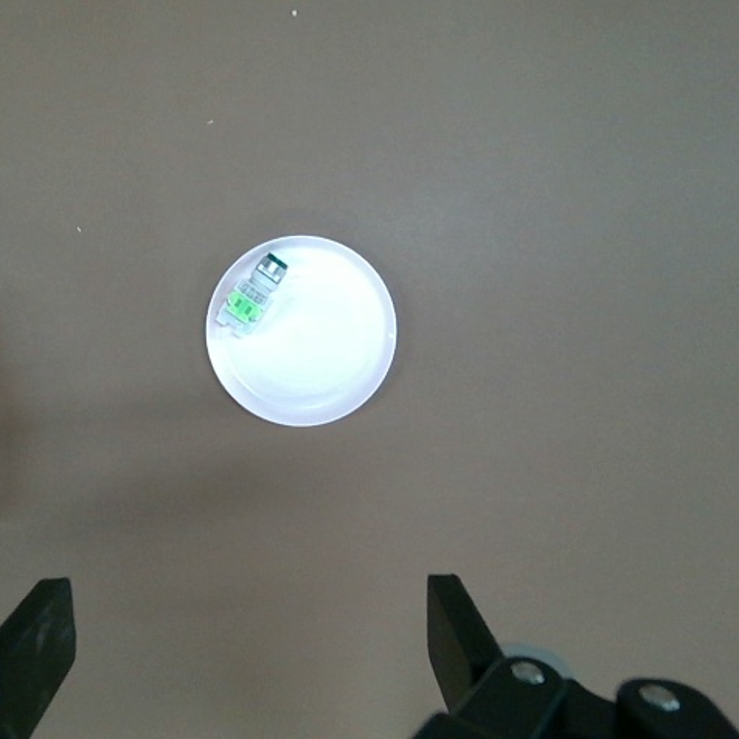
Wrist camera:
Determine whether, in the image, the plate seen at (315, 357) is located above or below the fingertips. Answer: above
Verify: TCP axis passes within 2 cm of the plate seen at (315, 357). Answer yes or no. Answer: no
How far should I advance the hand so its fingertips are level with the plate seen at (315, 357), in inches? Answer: around 17.3 in
